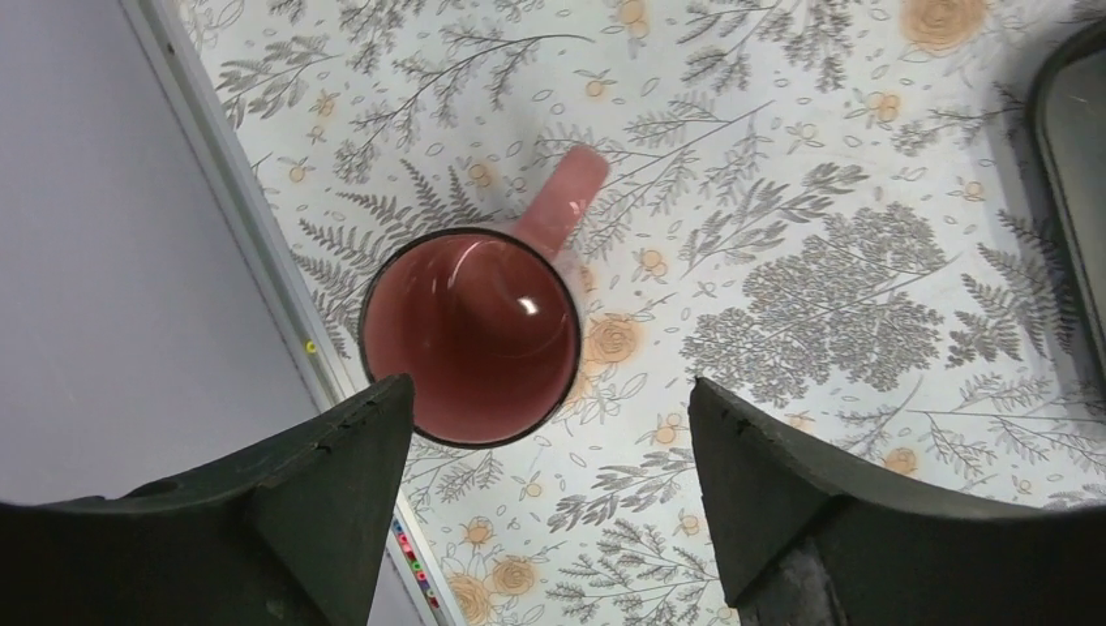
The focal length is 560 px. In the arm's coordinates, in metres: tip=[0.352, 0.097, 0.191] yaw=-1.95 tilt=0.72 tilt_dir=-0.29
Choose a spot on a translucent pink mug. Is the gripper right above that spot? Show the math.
Translucent pink mug: at (470, 309)
Where the gripper would land: (563, 340)
Error right in the picture ≈ -0.061 m
Error up in the picture ≈ -0.004 m
Picture right, in the arm's axes = (cos(yaw), sin(yaw)) = (cos(-1.95), sin(-1.95)) = (-0.370, -0.929)
Picture up, in the arm's axes = (-sin(yaw), cos(yaw)) = (0.929, -0.370)
Move = error right × picture right + error up × picture up = -0.061 × (-0.370, -0.929) + (-0.004) × (0.929, -0.370) = (0.019, 0.058) m
Target = tip + move = (0.352, 0.097) + (0.019, 0.058) = (0.371, 0.155) m
Length of the move = √(0.019² + 0.058²) = 0.061 m
Lined up (within 0.02 m)? 0.061 ≥ 0.02, so no
